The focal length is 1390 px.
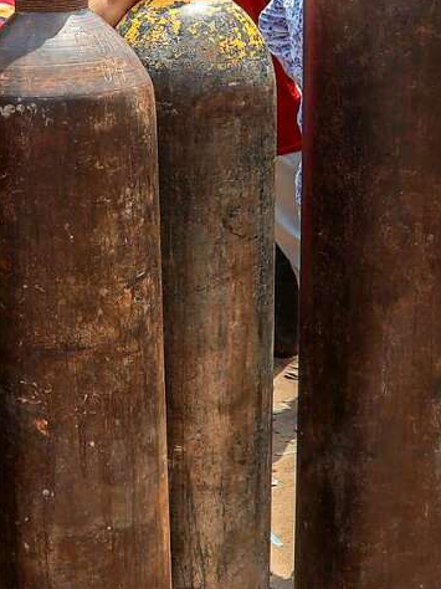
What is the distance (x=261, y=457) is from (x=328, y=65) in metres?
0.68

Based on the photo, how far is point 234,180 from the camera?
2.25 metres

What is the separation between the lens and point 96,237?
193 centimetres

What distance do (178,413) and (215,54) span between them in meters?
0.59

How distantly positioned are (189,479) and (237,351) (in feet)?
0.75

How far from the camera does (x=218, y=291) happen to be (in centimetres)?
227

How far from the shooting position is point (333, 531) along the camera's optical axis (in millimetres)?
2549

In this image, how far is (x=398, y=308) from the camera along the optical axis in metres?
2.39

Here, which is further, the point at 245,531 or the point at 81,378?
the point at 245,531

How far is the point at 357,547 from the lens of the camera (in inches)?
99.4

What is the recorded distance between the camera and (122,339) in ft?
6.54

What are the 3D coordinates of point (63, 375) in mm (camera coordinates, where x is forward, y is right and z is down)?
(1974, -221, 114)

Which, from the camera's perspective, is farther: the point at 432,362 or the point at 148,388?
the point at 432,362

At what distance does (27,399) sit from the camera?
2.00 m

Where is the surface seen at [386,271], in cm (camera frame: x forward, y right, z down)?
(238, 28, -4)

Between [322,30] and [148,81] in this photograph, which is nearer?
[148,81]

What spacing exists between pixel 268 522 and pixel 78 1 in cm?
99

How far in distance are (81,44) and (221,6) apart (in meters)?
0.40

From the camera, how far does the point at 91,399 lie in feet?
6.52

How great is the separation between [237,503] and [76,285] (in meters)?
0.62

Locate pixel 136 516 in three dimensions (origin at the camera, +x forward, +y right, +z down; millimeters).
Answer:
(2066, -124, 322)
